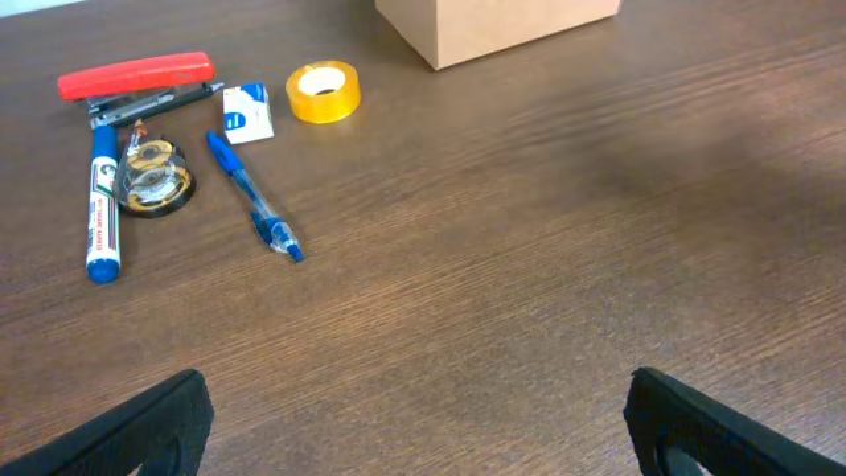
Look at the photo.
**Question:** State the gripper-frame displacement from the fingertips to the yellow tape roll at pixel (324, 91). No need to be exact. Reply in plain English.
**Answer:** 7 cm left, 3 cm up and 26 cm forward in the gripper frame.

**Question:** Horizontal alignment with the marker at pixel (103, 237) requires moving which way, left or right? Tell me briefly.
**Answer:** Going by the photo, left.

**Question:** Sideways, where's the pen at pixel (271, 226) compared to the fingertips? No need to be exact. Tell me briefly.
**Answer:** For the pen at pixel (271, 226): 9 cm left.

**Question:** In the direction the gripper is pointing, how far off is the marker at pixel (103, 237)? No need to be exact. Tell me briefly.
**Answer:** About 15 cm along the axis.

